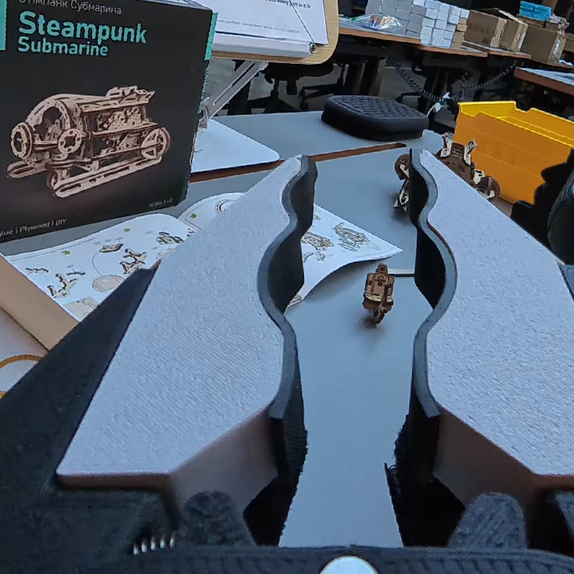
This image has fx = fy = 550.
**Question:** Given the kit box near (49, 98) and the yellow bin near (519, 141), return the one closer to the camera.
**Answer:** kit box

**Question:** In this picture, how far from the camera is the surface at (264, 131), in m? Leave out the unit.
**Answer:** 0.750

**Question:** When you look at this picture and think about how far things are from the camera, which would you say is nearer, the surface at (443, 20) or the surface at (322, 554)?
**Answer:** surface at (322, 554)

